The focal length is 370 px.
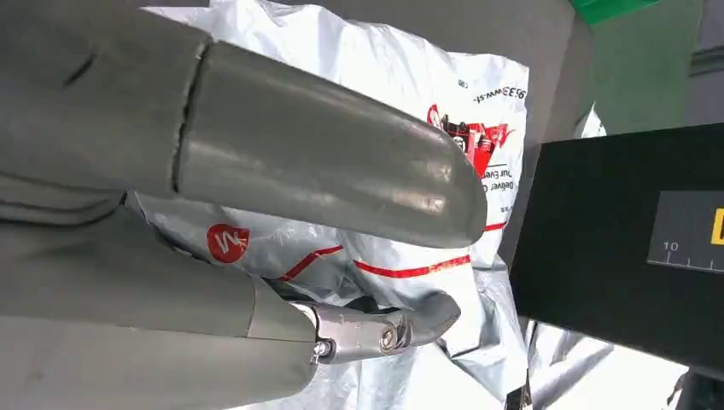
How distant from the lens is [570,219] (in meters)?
0.267

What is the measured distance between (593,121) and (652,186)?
0.433 ft

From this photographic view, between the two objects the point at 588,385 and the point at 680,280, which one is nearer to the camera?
the point at 680,280

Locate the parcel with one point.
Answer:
[410,258]

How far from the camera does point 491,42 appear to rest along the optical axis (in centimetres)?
26.4

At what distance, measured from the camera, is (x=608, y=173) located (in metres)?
0.256

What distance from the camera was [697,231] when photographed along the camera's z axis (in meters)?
0.206

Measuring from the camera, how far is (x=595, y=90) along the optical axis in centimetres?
35.2

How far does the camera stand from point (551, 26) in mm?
307

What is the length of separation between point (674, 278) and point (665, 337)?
1.32 inches

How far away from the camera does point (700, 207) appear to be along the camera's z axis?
0.685 ft

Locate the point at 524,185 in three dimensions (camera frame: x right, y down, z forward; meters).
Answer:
(0.131, -0.018, 0.299)

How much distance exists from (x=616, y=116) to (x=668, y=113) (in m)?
0.145

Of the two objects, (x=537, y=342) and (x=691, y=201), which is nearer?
(x=691, y=201)

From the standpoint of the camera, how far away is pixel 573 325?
244 mm

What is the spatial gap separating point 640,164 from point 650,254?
0.199 ft

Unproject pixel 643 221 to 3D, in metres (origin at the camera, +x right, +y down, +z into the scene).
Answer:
(0.176, 0.009, 0.229)
